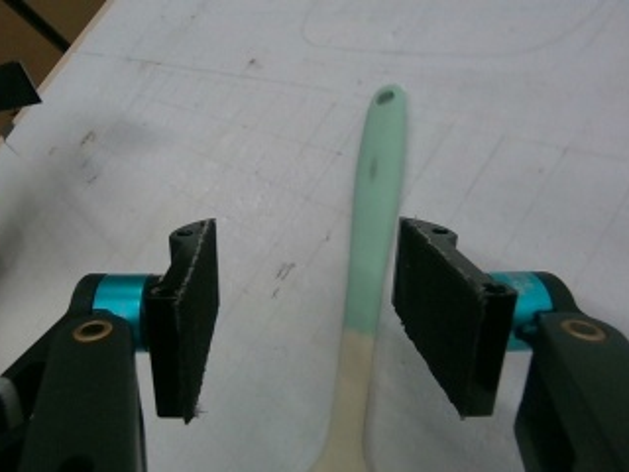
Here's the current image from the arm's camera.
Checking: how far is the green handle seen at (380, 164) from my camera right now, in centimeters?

about 17 centimeters

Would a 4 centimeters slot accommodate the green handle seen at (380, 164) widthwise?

yes

